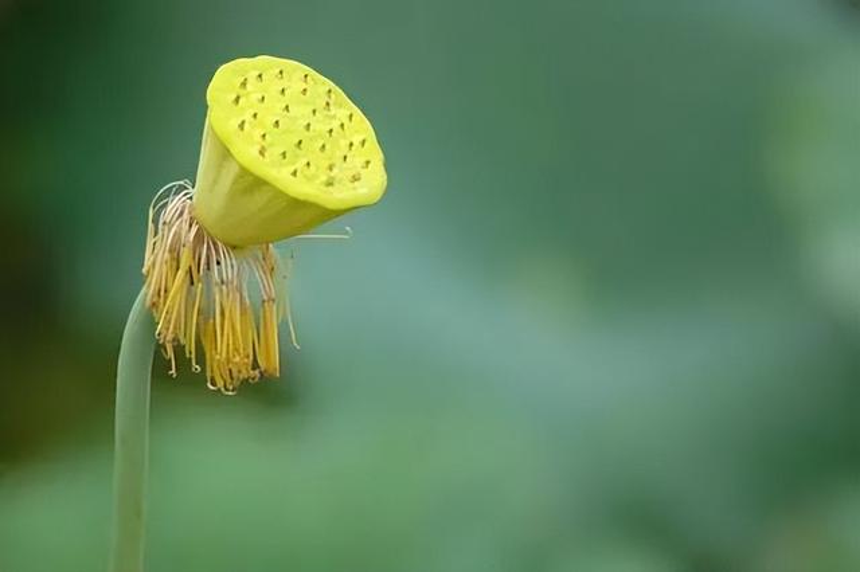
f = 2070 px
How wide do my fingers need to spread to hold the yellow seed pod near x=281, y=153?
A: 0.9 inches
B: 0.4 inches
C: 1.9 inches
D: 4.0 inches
C: 1.9 inches
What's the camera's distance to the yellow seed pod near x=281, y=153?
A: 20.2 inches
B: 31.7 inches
A: 20.2 inches
